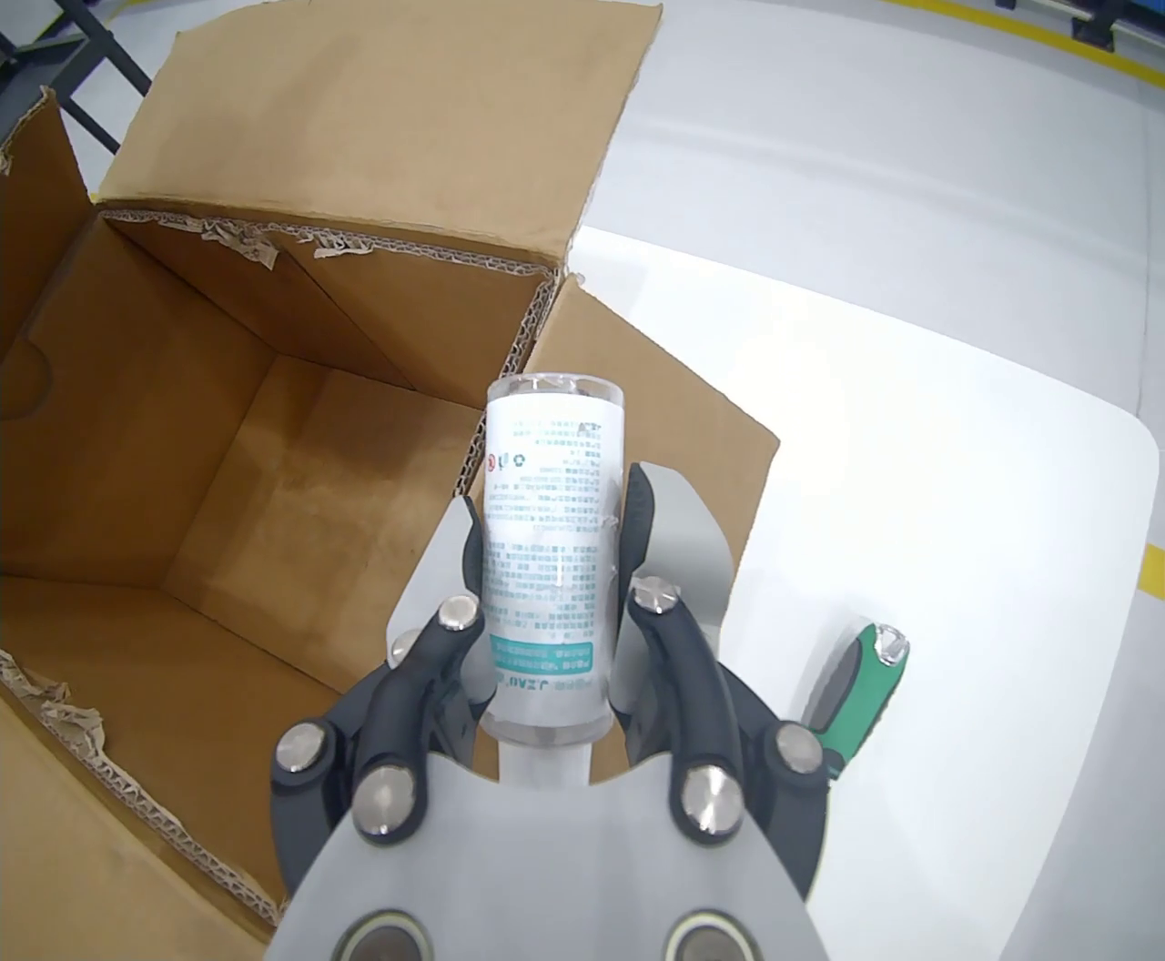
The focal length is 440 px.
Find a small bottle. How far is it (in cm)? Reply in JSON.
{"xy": [552, 465], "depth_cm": 10.0}
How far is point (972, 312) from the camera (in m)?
0.90
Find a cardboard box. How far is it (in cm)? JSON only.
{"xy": [252, 359], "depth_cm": 35.1}
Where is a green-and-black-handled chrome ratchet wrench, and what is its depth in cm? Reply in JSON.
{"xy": [856, 695], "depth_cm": 21.7}
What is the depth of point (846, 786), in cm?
22.7
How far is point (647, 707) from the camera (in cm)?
8.1
